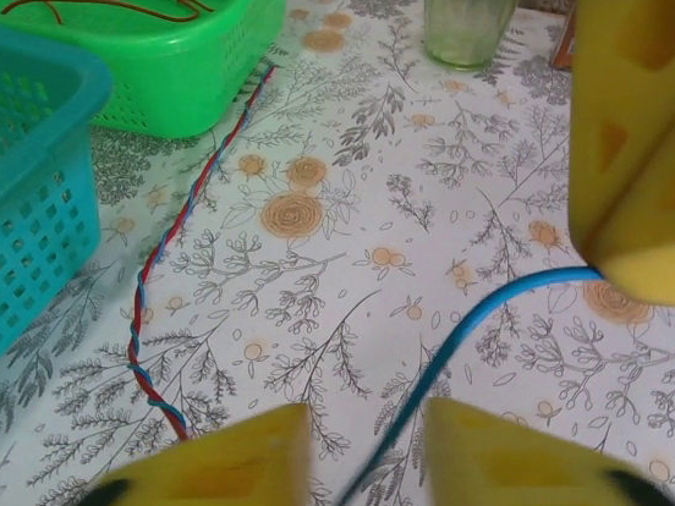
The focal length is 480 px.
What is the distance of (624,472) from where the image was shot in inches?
2.47

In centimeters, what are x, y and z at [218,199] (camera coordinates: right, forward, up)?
(-7.8, 31.7, 3.5)

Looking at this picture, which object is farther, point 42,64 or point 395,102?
point 395,102

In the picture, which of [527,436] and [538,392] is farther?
[538,392]

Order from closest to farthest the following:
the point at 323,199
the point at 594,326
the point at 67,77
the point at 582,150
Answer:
the point at 582,150 < the point at 67,77 < the point at 594,326 < the point at 323,199

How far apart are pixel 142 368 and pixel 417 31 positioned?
387mm

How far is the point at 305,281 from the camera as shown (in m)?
0.277

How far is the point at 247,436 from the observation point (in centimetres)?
7.8

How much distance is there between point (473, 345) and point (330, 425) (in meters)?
0.087

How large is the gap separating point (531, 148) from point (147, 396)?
303mm

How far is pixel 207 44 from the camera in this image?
0.275 m

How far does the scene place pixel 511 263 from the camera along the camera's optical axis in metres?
0.285

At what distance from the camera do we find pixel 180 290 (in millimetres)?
274

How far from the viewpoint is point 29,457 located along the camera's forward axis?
0.219m

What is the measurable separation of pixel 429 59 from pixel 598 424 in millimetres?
329

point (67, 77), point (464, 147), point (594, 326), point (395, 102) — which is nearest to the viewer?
point (67, 77)

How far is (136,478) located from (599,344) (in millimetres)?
251

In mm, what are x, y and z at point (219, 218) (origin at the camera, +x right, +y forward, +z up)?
(-75, 307, 22)

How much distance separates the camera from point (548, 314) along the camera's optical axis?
0.263 meters

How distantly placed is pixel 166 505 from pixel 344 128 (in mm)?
327

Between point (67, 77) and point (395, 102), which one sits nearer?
point (67, 77)

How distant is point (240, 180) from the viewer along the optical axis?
0.328 meters

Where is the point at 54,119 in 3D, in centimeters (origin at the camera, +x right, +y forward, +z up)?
(-11.5, 19.6, 5.4)
